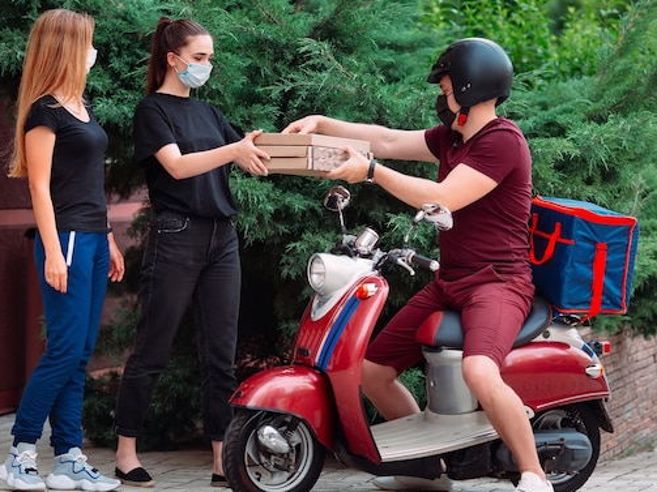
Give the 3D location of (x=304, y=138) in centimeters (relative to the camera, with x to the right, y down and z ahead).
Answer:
(-9, -41, 879)

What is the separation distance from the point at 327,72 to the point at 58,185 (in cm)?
164

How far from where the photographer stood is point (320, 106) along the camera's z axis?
1109 centimetres

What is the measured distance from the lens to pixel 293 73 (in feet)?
36.1

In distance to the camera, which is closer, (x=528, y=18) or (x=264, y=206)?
(x=264, y=206)

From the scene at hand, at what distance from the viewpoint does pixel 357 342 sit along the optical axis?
356 inches

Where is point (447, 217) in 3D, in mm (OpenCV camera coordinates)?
(444, -107, 8663)

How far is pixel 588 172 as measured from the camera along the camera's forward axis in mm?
11613

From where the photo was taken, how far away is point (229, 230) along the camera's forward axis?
9962 millimetres

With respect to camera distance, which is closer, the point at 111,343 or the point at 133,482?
the point at 133,482

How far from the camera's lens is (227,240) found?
9950 mm

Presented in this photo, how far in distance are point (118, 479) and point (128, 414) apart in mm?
401

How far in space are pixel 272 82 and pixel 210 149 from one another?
148 centimetres

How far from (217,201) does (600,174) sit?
2807 mm

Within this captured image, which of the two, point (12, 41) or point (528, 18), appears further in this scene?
point (528, 18)

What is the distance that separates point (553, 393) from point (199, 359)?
209cm

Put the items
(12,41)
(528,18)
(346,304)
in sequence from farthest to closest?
(528,18), (12,41), (346,304)

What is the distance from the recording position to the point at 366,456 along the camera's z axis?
30.0 feet

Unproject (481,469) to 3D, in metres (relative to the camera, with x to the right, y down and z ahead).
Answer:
(0.62, 0.91, 9.44)

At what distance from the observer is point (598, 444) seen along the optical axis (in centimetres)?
987

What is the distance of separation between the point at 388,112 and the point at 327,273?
1.93 meters

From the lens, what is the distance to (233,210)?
391 inches

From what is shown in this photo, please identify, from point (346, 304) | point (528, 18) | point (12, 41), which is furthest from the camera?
point (528, 18)
